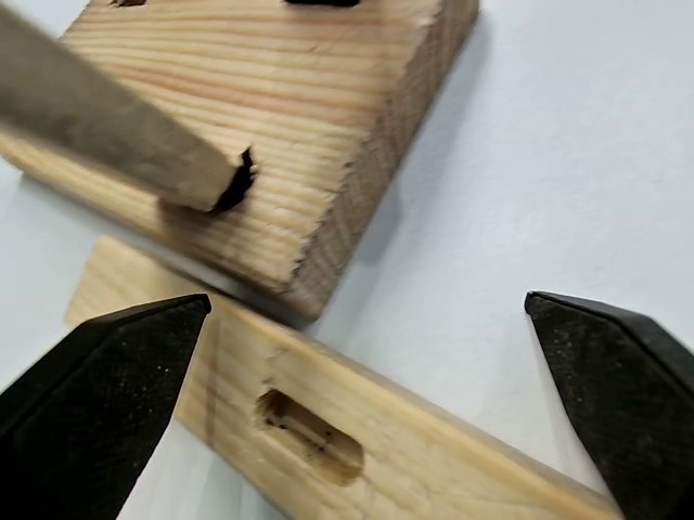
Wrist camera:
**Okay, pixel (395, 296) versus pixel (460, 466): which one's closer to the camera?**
pixel (460, 466)

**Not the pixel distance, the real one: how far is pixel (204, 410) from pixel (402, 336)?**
6.5 centimetres

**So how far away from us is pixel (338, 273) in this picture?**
11.6 centimetres

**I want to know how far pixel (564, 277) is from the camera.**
10.0 centimetres

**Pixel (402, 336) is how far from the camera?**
10.8 centimetres

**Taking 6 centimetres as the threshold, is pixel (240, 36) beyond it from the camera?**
yes

